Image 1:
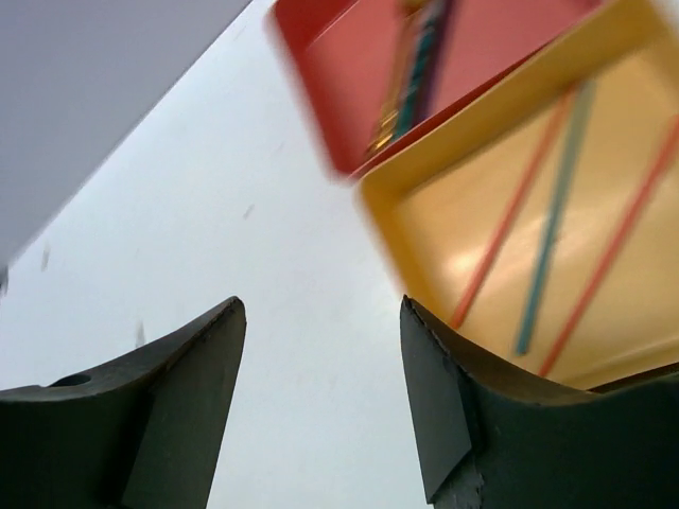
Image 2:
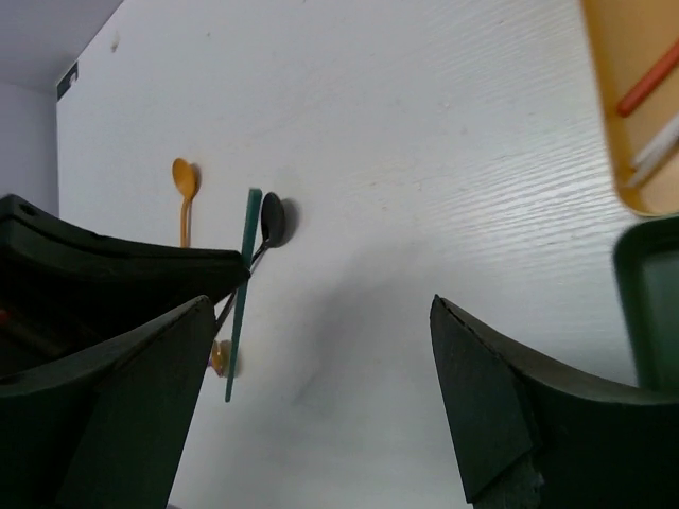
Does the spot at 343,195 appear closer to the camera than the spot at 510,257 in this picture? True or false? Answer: False
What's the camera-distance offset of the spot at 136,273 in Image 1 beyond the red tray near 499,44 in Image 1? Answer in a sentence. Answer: The spot at 136,273 in Image 1 sits deeper in the scene than the red tray near 499,44 in Image 1, by 23.7 cm.
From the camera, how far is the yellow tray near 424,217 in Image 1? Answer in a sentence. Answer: The camera sees the yellow tray near 424,217 in Image 1 at a depth of 33.3 cm.
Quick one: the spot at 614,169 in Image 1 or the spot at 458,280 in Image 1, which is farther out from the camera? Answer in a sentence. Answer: Between the spot at 458,280 in Image 1 and the spot at 614,169 in Image 1, the more distant from the lens is the spot at 458,280 in Image 1.
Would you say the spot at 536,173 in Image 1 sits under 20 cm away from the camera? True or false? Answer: False
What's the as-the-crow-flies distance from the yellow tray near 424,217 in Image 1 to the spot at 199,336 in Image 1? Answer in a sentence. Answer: Taking depth into account, the yellow tray near 424,217 in Image 1 and the spot at 199,336 in Image 1 are 25.7 cm apart.
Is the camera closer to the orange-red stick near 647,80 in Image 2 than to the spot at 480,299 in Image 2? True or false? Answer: True
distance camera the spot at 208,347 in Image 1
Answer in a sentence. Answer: From where the picture was taken, the spot at 208,347 in Image 1 is about 10.8 cm away.
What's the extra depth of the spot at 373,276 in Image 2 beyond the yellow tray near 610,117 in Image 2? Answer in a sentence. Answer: From the viewpoint, the spot at 373,276 in Image 2 is farther than the yellow tray near 610,117 in Image 2 by approximately 9.7 cm.
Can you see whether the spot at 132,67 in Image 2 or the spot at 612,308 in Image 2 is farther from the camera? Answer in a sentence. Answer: Seen from the camera, of the spot at 132,67 in Image 2 and the spot at 612,308 in Image 2 the further one is the spot at 132,67 in Image 2.
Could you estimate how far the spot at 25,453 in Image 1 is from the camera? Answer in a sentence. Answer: Relative to the camera, the spot at 25,453 in Image 1 sits at a depth of 5.1 cm.
